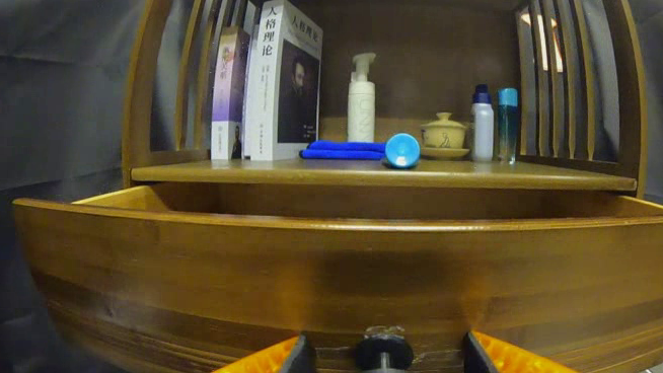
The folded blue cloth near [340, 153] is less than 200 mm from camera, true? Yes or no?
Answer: no
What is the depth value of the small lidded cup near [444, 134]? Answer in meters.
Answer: 0.482 m
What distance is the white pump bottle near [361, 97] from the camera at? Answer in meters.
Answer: 0.519 m
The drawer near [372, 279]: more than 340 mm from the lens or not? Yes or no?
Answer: no
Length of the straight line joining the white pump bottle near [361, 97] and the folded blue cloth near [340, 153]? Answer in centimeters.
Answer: 12.3 cm
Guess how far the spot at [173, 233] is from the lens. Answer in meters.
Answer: 0.150 m
